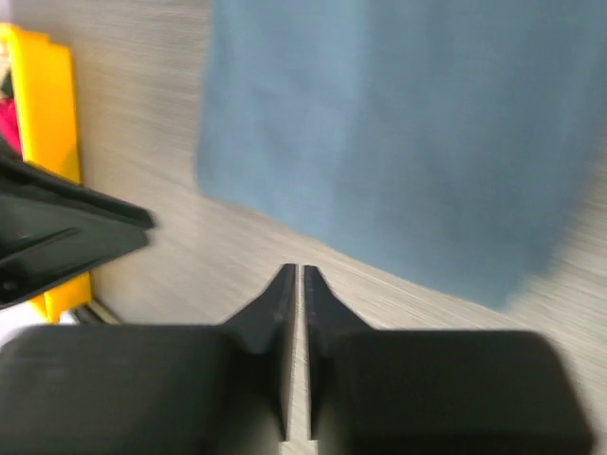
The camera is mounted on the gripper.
Euclidean distance the spot at pixel x=132, y=264 to the spot at pixel x=59, y=336 (inches): 18.0
distance from the spot at pixel x=512, y=97 to the spot at pixel x=44, y=56 (inches): 18.6
extra depth of the spot at pixel x=44, y=56 over the spot at pixel x=512, y=97 (inches): 9.2
nearest pick (the spot at pixel x=191, y=63, the spot at pixel x=132, y=264): spot at pixel x=191, y=63
the spot at pixel x=59, y=336 depth (from camera) (inches): 1.4
viewer distance to the spot at pixel x=561, y=36 (inches): 6.4
